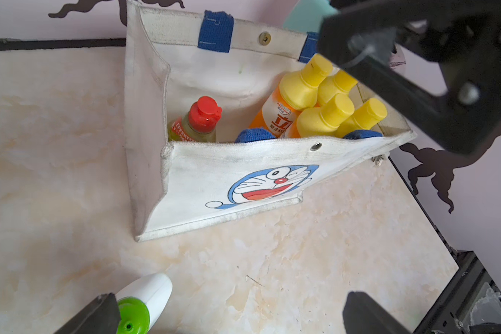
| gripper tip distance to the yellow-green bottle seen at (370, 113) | 28 centimetres. |
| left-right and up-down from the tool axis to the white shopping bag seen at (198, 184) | Left 3 centimetres, down 4 centimetres. |
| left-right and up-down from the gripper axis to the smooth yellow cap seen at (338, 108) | Right 12 centimetres, up 2 centimetres. |
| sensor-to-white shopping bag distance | 25 centimetres. |
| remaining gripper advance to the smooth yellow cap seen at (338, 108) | 21 centimetres. |
